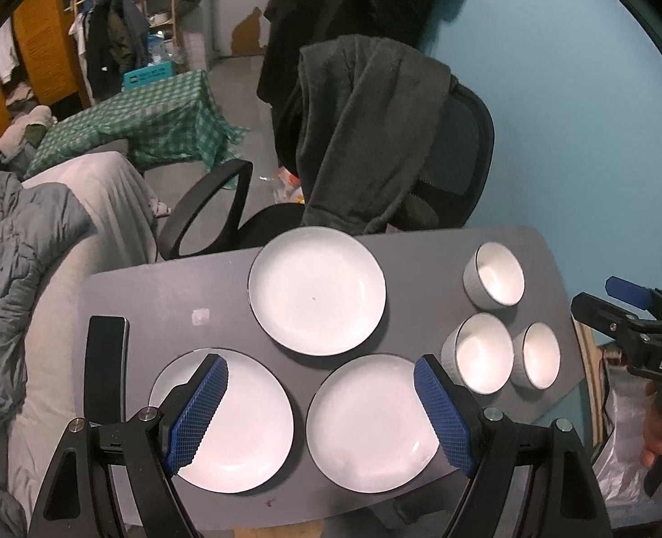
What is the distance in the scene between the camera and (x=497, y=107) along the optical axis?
53.7cm

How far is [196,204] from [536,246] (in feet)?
2.17

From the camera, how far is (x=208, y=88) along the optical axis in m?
1.23

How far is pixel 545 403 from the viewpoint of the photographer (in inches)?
12.64

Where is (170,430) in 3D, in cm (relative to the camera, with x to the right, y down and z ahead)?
(-4.6, 4.6, 6.0)

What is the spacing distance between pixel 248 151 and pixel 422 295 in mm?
1332

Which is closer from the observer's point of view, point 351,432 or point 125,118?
point 351,432

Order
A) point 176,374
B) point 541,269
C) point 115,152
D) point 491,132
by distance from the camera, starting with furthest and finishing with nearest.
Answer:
point 115,152
point 541,269
point 491,132
point 176,374

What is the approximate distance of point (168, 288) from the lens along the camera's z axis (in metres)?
0.33

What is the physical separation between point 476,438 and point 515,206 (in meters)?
0.70

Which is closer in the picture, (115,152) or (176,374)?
(176,374)

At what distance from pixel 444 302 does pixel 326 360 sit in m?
0.19

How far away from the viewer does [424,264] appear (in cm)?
39.6

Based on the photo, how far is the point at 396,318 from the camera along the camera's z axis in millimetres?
352

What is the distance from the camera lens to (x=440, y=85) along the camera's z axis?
0.36 meters

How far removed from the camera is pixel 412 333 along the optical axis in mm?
346

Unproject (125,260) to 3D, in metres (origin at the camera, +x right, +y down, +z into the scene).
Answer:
(-0.741, -0.040, 0.810)

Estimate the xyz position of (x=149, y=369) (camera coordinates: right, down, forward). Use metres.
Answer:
(-0.223, 0.122, 0.274)

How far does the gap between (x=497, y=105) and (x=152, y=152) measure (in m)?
1.51

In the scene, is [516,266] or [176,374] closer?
[176,374]

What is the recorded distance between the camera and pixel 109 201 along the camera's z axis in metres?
0.72

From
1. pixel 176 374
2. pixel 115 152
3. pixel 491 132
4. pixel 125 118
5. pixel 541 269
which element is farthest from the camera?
pixel 125 118

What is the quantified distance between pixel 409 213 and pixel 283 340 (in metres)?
0.40
